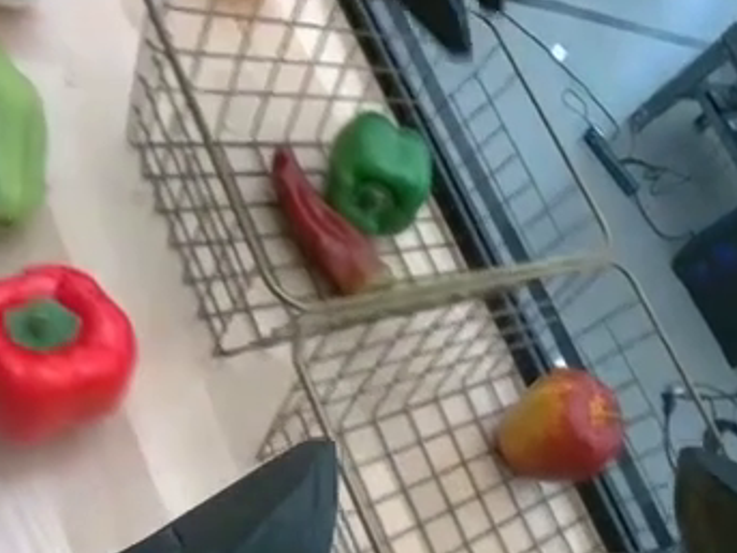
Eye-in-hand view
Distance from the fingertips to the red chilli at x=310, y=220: 392mm.
